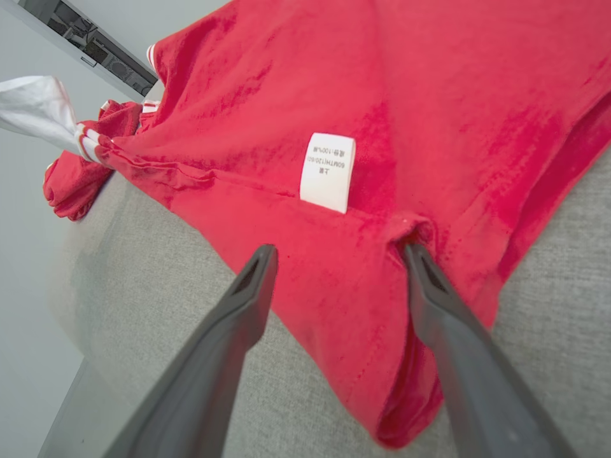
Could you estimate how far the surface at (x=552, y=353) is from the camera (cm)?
8.6 centimetres
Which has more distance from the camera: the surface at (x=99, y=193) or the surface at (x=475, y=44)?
the surface at (x=99, y=193)
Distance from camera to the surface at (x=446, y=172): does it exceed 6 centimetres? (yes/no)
yes
